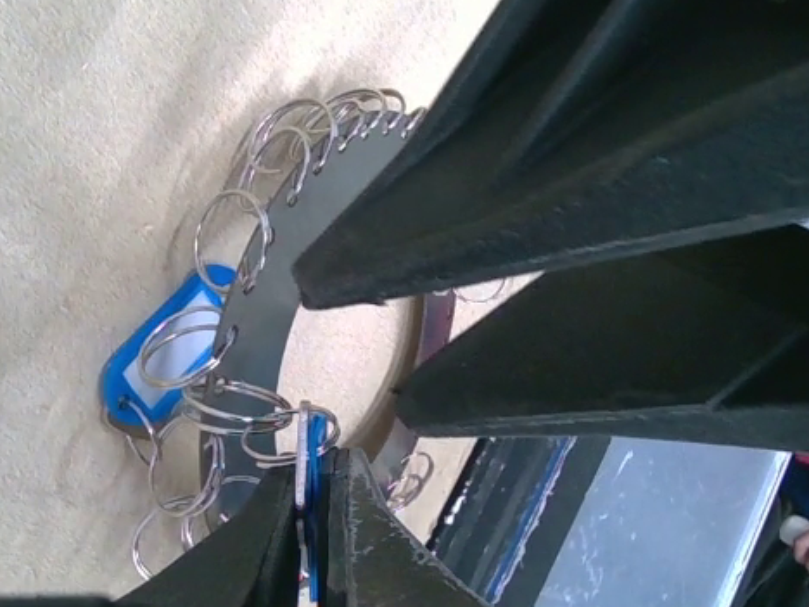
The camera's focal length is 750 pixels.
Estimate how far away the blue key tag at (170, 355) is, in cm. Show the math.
True size ~ 4.2 cm
Endpoints: (107, 420), (222, 303)
Size in pixels = sqrt((222 - 107)**2 + (420 - 303)**2) = 164 px
Distance = focal length * true size / size in pixels = 750 * 4.2 / 164 = 19.2 cm
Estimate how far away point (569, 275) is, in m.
0.14
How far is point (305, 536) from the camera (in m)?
0.12
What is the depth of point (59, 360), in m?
0.17
